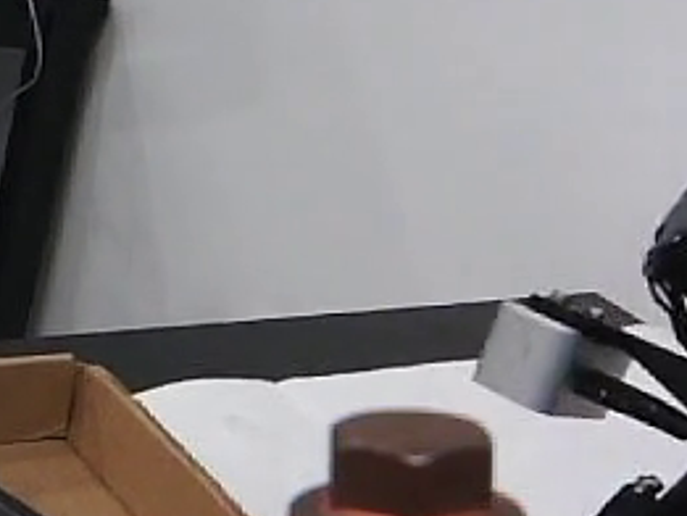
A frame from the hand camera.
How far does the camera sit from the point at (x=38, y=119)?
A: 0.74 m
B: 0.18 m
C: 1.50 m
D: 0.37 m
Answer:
C: 1.50 m
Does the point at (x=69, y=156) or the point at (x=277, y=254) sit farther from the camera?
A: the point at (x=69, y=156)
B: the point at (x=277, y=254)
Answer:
A: the point at (x=69, y=156)
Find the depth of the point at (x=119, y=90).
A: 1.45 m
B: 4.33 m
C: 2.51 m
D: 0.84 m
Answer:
A: 1.45 m
